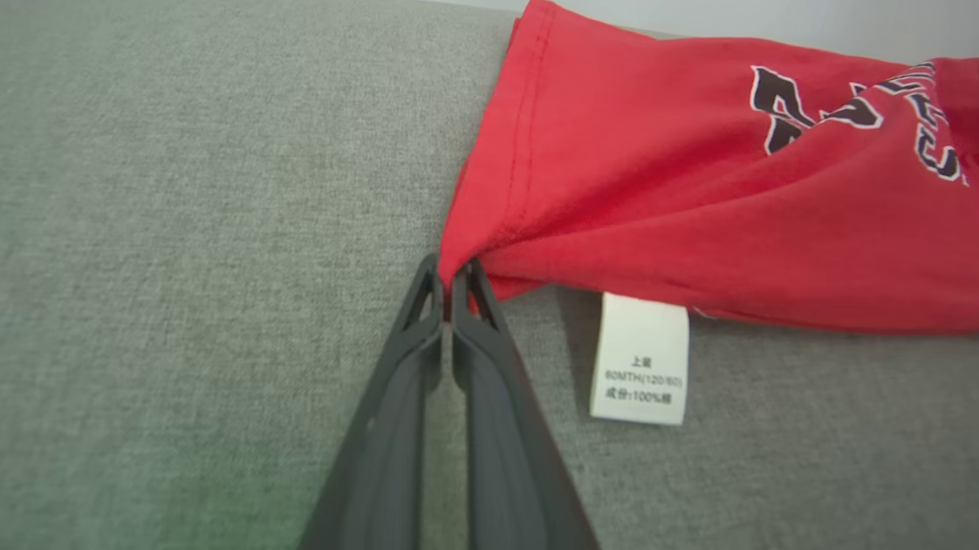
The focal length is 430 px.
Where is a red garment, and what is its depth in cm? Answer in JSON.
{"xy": [742, 178], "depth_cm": 16.5}
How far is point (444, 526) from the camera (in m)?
0.096
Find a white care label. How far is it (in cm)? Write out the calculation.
Pixel: (638, 394)
Edges: (635, 421), (650, 301)
Apparent span = sqrt((650 - 635)^2 + (421 - 301)^2) = 121 px
True span ≈ 3.2 cm
Depth = focal length * true span / apparent span = 430 * 3.2 / 121 = 11.4 cm
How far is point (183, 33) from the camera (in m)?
0.221
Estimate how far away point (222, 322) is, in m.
0.116
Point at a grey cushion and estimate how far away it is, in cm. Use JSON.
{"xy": [176, 143], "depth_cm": 15.8}
